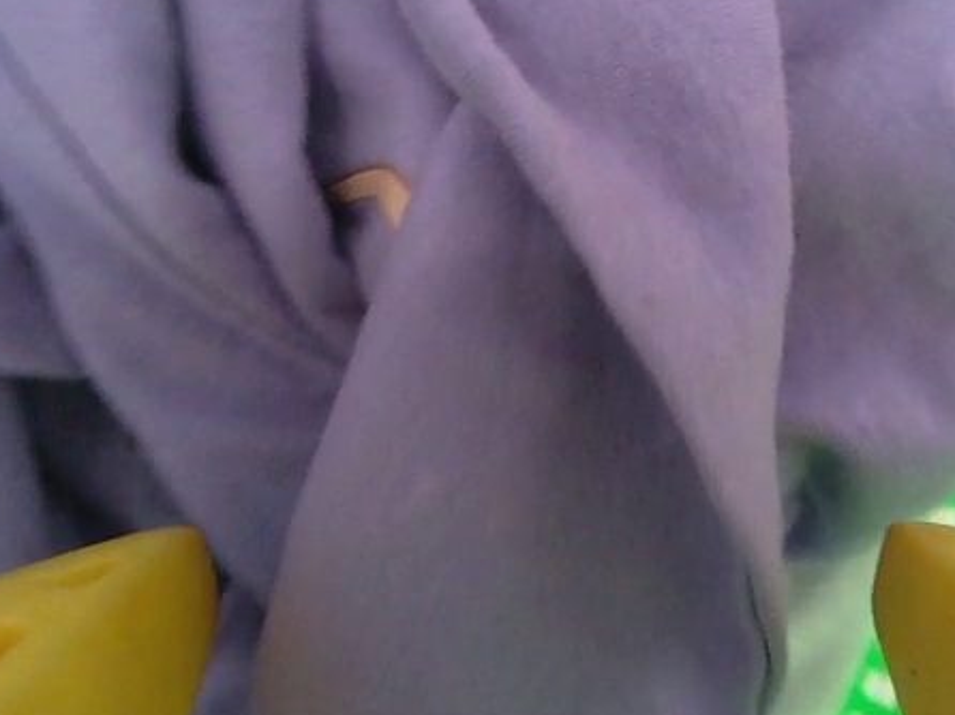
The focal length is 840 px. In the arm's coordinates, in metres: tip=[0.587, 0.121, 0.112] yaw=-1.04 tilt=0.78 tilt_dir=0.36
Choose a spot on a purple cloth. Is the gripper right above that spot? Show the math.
Purple cloth: at (726, 48)
Going straight down, the gripper lands at: (543, 571)
Gap right in the image ~ 0.012 m
Gap up in the image ~ 0.045 m
Image right, in the arm's axes = (cos(yaw), sin(yaw)) = (cos(-1.04), sin(-1.04)) = (0.506, -0.862)
Image up, in the arm's axes = (-sin(yaw), cos(yaw)) = (0.862, 0.506)
Move = gap right * image right + gap up * image up = 0.012 * (0.506, -0.862) + 0.045 * (0.862, 0.506) = (0.045, 0.012) m
Target = tip + move = (0.587, 0.121) + (0.045, 0.012) = (0.632, 0.133) m
Distance to move = sqrt(0.045**2 + 0.012**2) = 0.047 m
Lined up (within 0.02 m)? 0.047 >= 0.02, so no
